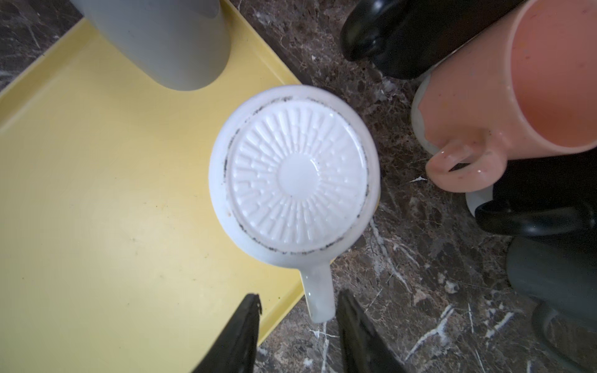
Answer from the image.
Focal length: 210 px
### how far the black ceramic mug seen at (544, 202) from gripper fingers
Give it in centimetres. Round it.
18 centimetres

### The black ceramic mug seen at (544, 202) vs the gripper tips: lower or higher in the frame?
higher

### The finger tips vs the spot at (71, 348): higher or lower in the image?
higher

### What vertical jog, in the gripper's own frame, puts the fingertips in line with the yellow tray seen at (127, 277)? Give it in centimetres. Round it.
down by 6 centimetres

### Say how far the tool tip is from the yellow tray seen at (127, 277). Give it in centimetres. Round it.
17 centimetres

